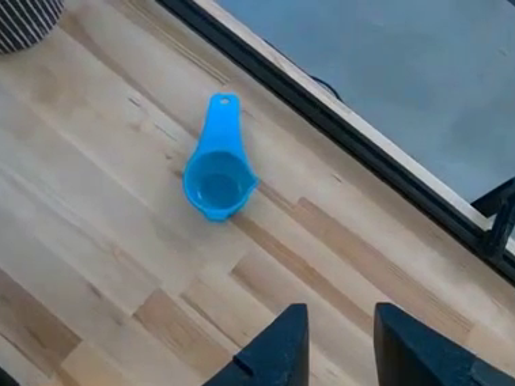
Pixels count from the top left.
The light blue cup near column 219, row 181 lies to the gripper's left.
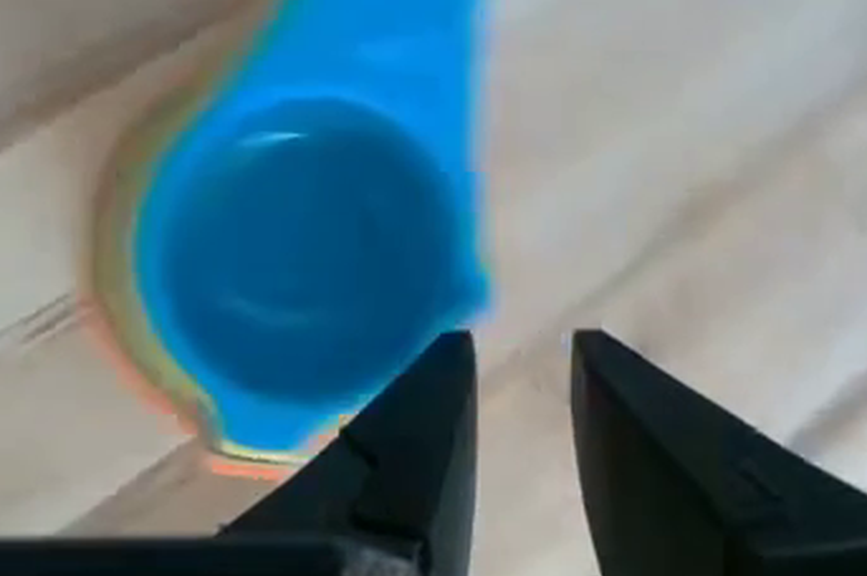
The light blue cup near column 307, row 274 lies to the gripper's left.
